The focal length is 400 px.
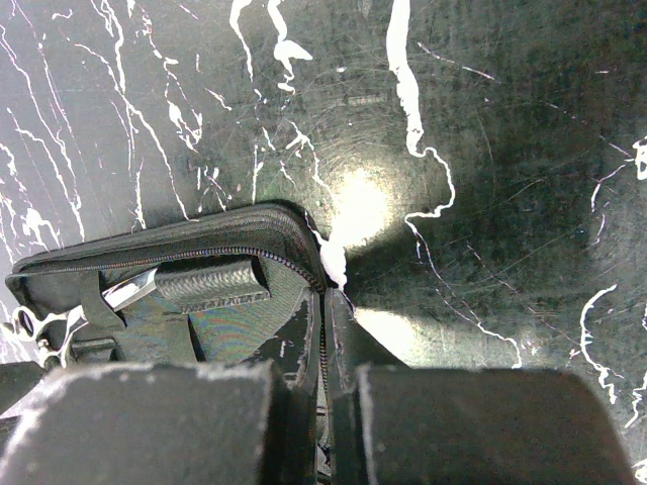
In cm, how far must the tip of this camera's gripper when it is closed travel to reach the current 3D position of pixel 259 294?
2.9

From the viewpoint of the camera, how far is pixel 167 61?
0.150 m

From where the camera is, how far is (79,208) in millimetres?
205

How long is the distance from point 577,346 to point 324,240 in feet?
0.293

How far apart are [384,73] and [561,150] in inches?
2.13

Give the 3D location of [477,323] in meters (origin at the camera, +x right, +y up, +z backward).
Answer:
(0.051, -0.026, -0.133)

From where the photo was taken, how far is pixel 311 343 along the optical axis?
0.307 ft

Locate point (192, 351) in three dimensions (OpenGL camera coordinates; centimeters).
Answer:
(-6.5, -5.0, -18.9)

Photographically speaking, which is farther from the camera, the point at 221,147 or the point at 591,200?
the point at 221,147

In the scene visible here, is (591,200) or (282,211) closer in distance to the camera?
(591,200)

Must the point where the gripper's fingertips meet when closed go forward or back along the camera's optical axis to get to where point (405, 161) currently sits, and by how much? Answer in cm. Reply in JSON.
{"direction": "back", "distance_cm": 2.5}

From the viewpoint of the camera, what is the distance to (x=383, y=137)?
0.410 feet

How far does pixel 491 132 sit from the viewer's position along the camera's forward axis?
111 mm

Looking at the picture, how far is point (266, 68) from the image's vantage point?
0.439 feet

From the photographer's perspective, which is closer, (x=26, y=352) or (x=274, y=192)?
(x=274, y=192)

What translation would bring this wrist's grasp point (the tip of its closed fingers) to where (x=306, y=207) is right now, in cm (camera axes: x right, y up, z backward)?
(-0.6, 3.4, 0.4)

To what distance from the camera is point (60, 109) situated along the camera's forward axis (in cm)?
18.5

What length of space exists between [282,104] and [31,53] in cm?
13.4

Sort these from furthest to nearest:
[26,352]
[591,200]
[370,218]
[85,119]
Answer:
[26,352]
[85,119]
[370,218]
[591,200]

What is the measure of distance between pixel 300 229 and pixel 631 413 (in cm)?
12.1

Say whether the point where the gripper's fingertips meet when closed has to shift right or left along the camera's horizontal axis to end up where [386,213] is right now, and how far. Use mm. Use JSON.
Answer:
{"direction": "right", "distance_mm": 22}

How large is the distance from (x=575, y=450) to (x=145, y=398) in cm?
3.4

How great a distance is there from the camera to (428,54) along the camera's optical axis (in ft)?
0.366

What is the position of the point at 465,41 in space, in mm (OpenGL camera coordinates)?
(37, 56, -107)

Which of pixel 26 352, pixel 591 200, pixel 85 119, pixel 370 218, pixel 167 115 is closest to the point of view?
pixel 591 200

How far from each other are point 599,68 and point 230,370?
0.368 ft

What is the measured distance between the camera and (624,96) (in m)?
0.096
